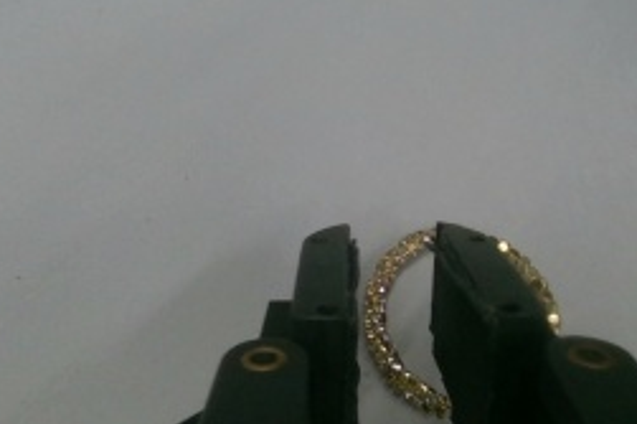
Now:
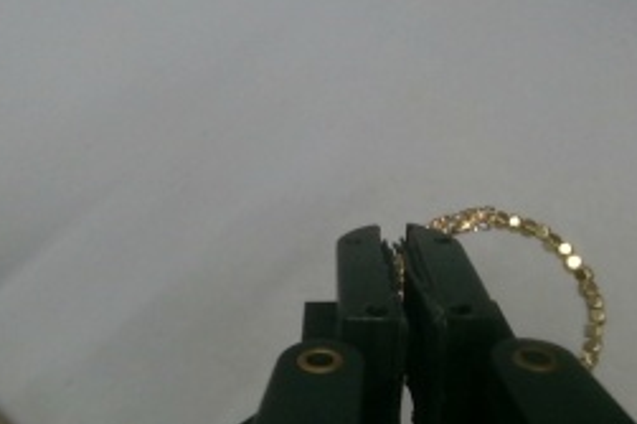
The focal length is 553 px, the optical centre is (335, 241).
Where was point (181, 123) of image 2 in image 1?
out of view
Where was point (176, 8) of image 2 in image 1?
[3, 72]
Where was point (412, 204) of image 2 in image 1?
hidden
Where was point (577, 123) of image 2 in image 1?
[580, 238]
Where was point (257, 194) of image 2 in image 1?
[95, 380]
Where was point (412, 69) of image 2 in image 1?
[342, 160]
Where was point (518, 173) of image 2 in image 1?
hidden
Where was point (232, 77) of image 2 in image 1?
[74, 180]
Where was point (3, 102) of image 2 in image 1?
out of view
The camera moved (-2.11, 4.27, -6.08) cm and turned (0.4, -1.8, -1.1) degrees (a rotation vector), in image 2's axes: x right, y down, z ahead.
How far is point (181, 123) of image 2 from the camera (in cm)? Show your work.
In image 1: out of view, so can't triangulate
Estimated depth ≈ 18.3 cm
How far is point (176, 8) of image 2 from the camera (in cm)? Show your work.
In image 1: (3, 72)
Lens distortion: small
Without the rotation = (3, 72) rotated by (-0.4, 1.8, 1.1) degrees = (30, 73)
Shift in x = 30 - 176 = -146 px
Pixels from centre = 30 - 335 = -305 px
Depth = (focal length · move right - pixels from centre · move ahead) / shift = (553 · (-2.11) - (-305) · (-6.08)) / (-146) = (-1166.83 - 1854.4) / (-146) = -3021.23 / (-146) = 20.7 cm
